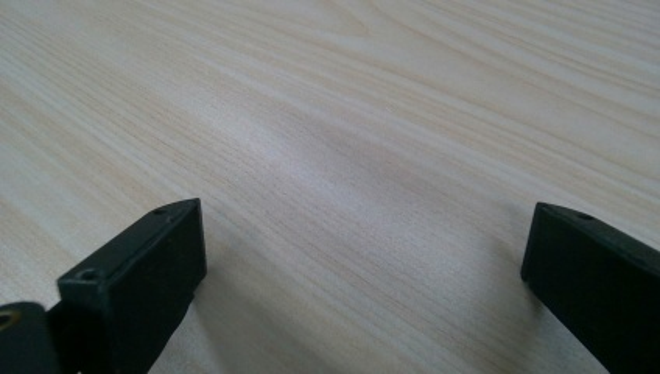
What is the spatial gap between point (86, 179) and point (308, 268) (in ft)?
0.268

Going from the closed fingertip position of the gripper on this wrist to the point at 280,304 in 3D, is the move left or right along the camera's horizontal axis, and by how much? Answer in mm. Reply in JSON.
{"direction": "left", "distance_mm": 22}

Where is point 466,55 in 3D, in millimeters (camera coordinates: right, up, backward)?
(57, 54, -140)

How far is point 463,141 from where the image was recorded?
120 millimetres

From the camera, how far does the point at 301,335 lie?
0.091 m

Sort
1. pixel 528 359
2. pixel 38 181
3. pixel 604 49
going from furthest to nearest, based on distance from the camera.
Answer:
1. pixel 604 49
2. pixel 38 181
3. pixel 528 359

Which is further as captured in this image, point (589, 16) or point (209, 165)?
point (589, 16)

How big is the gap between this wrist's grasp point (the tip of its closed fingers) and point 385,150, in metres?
0.023

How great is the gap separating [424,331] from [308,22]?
13.0 cm

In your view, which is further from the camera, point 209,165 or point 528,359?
point 209,165

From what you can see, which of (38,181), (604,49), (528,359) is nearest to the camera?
(528,359)

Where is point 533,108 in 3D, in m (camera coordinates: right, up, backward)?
(0.077, 0.030, -0.127)

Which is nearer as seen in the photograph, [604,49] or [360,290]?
[360,290]

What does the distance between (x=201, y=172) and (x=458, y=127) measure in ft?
0.302

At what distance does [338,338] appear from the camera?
0.298 ft

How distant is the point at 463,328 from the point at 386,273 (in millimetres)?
25

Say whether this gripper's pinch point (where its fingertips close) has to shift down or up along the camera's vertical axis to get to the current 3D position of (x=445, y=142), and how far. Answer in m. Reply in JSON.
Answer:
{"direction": "up", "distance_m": 0.022}

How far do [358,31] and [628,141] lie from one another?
0.360ft

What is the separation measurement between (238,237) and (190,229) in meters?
0.031

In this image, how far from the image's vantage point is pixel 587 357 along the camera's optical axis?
0.291 feet

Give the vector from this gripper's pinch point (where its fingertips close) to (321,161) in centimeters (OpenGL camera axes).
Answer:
(-1.2, 1.5, -0.4)

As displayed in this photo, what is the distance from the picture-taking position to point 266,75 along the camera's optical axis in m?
0.134

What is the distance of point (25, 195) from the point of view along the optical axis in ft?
0.364

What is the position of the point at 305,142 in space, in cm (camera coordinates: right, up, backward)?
(-0.8, 1.6, -12.0)

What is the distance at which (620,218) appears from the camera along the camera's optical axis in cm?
10.6

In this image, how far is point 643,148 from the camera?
11.8 centimetres

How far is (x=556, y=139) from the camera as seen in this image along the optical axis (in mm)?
120
